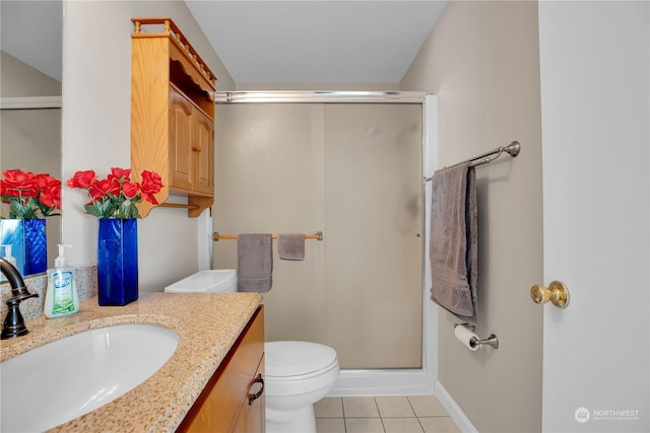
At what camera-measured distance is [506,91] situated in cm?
121

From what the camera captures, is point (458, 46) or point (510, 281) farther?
point (458, 46)

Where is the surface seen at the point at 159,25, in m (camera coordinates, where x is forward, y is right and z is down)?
(1.46, -0.82, -0.95)

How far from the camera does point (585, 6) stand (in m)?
0.56

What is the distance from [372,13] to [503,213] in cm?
148

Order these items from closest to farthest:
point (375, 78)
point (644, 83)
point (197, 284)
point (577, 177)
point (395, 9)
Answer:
point (644, 83)
point (577, 177)
point (197, 284)
point (395, 9)
point (375, 78)

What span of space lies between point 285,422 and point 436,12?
248 cm

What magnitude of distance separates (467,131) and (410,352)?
148 cm

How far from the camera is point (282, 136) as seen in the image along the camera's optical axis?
202cm

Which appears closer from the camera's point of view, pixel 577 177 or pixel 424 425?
pixel 577 177

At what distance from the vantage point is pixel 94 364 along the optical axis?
714 mm

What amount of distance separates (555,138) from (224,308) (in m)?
0.95

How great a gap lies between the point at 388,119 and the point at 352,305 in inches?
52.2

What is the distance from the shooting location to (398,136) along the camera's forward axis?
6.69ft

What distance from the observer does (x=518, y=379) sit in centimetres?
115

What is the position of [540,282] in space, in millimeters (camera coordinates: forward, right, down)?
(1038, 764, 234)

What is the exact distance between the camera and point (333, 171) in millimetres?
2045

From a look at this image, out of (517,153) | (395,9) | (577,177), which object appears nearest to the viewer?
(577,177)

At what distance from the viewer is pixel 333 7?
5.92 feet

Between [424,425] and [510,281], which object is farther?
[424,425]

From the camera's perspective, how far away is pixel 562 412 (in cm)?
63

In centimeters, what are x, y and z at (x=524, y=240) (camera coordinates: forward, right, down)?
(112, 76, 9)

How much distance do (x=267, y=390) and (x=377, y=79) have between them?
266 centimetres
